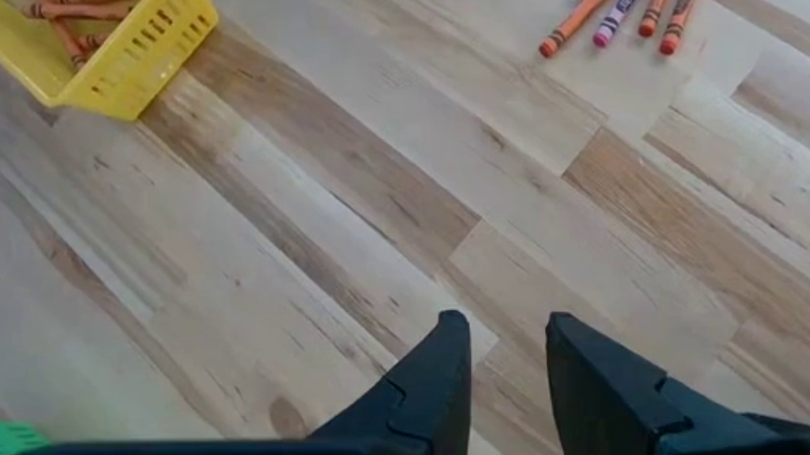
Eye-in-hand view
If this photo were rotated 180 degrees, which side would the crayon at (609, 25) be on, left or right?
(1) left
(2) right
(1)
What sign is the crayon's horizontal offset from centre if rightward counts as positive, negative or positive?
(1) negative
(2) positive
(2)
